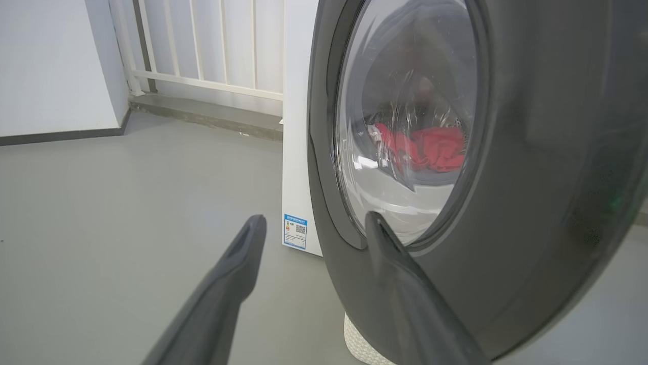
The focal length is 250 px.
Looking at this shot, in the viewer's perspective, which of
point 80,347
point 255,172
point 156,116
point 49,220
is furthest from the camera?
point 156,116

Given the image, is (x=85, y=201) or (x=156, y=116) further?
(x=156, y=116)

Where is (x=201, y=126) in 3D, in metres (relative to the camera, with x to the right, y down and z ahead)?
(-0.737, -0.336, 1.474)

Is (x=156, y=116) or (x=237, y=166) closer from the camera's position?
(x=237, y=166)

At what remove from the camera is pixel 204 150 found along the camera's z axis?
1195 mm

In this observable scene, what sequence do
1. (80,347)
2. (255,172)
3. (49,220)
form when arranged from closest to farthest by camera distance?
1. (80,347)
2. (49,220)
3. (255,172)

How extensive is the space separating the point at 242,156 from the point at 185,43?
0.675 meters

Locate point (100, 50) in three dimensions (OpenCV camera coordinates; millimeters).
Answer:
(-1070, -633, 1115)

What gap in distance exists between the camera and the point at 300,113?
47.8 centimetres

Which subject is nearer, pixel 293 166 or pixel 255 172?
pixel 293 166

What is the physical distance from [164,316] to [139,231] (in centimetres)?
31.9

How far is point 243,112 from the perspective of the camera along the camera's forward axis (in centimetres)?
142.6

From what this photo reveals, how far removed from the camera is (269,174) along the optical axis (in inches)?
41.31

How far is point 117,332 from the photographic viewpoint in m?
0.469

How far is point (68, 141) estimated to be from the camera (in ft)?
3.864

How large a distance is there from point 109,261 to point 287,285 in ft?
1.487

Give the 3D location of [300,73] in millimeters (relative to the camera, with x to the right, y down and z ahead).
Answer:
(-43, -196, 442)

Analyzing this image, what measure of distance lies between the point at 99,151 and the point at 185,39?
2.235 feet

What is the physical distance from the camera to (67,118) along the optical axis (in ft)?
3.904

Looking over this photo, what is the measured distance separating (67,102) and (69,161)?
0.389 m

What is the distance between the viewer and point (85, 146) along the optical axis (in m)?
1.146

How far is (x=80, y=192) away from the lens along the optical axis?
0.837 metres

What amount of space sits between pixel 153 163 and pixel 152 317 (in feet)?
2.505
